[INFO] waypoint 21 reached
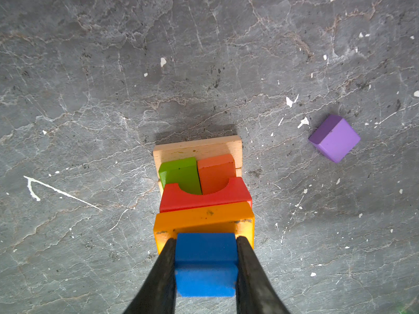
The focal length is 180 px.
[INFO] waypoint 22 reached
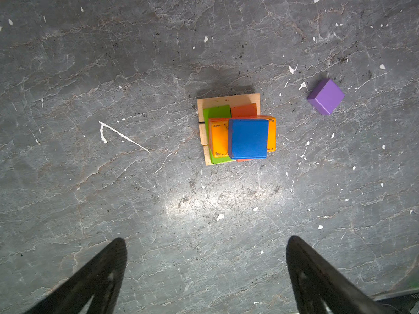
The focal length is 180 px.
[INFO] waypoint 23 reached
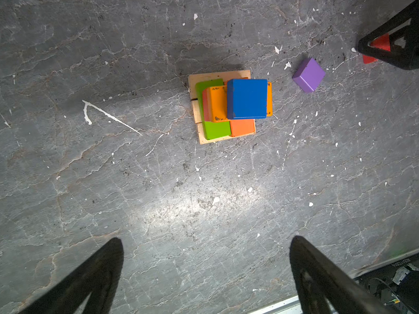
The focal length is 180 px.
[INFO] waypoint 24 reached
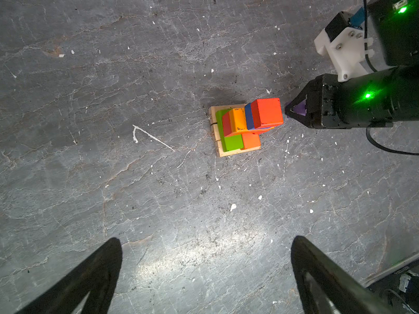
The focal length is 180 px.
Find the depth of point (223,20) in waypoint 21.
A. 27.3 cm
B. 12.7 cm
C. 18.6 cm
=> B
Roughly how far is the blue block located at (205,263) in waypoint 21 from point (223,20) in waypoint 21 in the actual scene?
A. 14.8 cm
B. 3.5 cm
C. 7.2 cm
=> A
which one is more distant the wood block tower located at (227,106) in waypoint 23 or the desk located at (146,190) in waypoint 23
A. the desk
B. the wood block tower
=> A
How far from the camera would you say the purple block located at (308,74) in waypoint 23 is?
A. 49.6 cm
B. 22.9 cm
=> B
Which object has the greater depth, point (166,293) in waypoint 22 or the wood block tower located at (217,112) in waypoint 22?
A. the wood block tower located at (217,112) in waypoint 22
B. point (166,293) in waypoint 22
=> B
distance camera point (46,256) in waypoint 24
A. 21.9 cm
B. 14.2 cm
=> A
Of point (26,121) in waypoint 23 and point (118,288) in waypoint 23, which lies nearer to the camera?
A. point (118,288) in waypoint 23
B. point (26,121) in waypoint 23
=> B
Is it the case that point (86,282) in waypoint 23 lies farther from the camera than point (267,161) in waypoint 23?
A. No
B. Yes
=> A
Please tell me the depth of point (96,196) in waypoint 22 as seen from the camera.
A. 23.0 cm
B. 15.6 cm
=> A
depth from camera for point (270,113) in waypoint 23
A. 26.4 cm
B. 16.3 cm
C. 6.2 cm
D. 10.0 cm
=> B
